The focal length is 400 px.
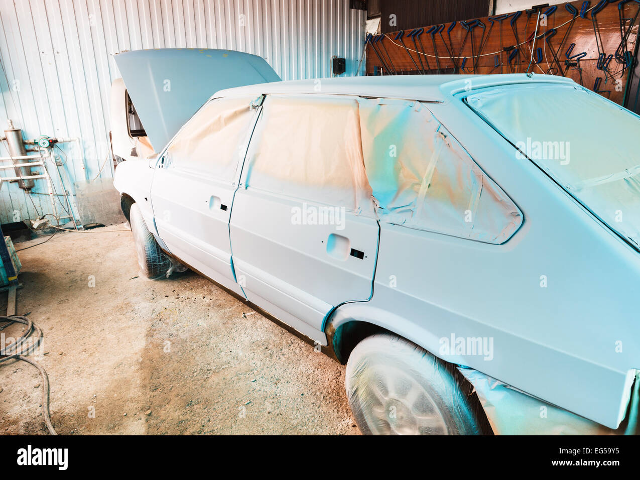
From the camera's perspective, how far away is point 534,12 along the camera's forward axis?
5.12 metres

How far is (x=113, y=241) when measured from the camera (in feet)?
17.1

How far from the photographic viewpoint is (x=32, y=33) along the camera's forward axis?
504 centimetres

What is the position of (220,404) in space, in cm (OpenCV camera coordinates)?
(-59, 97, 234)

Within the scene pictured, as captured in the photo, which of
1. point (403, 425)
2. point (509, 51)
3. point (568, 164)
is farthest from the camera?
point (509, 51)

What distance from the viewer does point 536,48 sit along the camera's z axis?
5157mm

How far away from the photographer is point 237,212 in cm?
232

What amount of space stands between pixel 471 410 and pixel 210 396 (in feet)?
5.10

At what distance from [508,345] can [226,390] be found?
176 cm

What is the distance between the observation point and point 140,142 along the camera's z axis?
4542 millimetres

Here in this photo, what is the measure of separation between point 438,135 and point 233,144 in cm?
141

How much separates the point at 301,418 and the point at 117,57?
341 centimetres

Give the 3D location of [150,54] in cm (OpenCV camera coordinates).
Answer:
(-158, -172, 371)

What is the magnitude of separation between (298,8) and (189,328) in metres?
5.90

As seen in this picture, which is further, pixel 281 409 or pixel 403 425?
pixel 281 409

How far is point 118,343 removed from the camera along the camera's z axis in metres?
2.96

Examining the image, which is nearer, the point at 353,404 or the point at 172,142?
the point at 353,404

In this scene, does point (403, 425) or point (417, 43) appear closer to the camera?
point (403, 425)

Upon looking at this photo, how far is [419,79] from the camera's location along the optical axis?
1.79 m

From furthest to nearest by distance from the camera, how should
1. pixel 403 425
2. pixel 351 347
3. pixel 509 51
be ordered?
pixel 509 51 → pixel 351 347 → pixel 403 425

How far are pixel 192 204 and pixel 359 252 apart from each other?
4.91 ft

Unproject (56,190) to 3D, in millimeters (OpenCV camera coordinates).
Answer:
(-3720, -705, 5620)

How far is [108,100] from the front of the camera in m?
5.63
